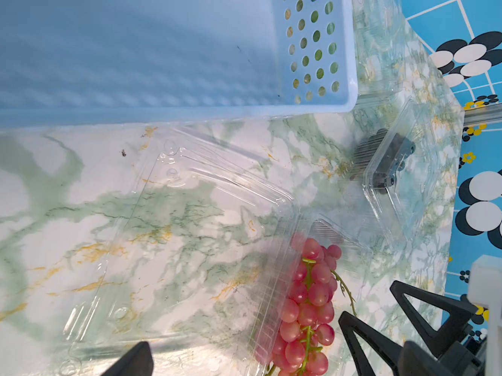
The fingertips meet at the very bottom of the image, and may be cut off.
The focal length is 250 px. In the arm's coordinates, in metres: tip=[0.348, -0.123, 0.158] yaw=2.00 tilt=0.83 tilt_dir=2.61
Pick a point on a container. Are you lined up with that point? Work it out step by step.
Container: pixel (192, 276)
Where the gripper would land if it went straight down: (151, 274)
Gap right in the picture ≈ 0.034 m
Gap up in the picture ≈ -0.008 m
Picture right, in the arm's axes = (cos(yaw), sin(yaw)) = (cos(2.00), sin(2.00)) = (-0.416, 0.909)
Picture up, in the arm's axes = (-sin(yaw), cos(yaw)) = (-0.909, -0.416)
Move = gap right × picture right + gap up × picture up = 0.034 × (-0.416, 0.909) + (-0.008) × (-0.909, -0.416) = (-0.007, 0.034) m
Target = tip + move = (0.348, -0.123) + (-0.007, 0.034) = (0.341, -0.089) m
Length of the move = √((-0.007)² + 0.034²) = 0.035 m
Lined up (within 0.02 m)? 0.035 ≥ 0.02, so no
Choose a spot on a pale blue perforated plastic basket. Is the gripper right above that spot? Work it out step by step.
Pale blue perforated plastic basket: pixel (1, 63)
Where the gripper would land if it went straight down: (151, 274)
Gap right in the picture ≈ -0.079 m
Gap up in the picture ≈ 0.127 m
Picture right, in the arm's axes = (cos(yaw), sin(yaw)) = (cos(2.00), sin(2.00)) = (-0.416, 0.909)
Picture up, in the arm's axes = (-sin(yaw), cos(yaw)) = (-0.909, -0.416)
Move = gap right × picture right + gap up × picture up = -0.079 × (-0.416, 0.909) + 0.127 × (-0.909, -0.416) = (-0.083, -0.125) m
Target = tip + move = (0.348, -0.123) + (-0.083, -0.125) = (0.265, -0.248) m
Length of the move = √((-0.083)² + (-0.125)²) = 0.150 m
Lined up (within 0.02 m)? 0.150 ≥ 0.02, so no
